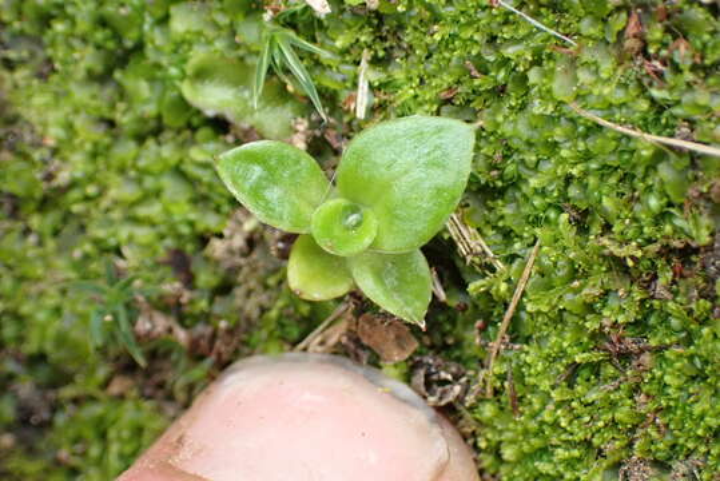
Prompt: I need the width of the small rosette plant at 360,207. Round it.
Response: 1 centimetre

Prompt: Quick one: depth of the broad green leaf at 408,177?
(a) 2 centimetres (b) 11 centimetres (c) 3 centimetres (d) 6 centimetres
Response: d

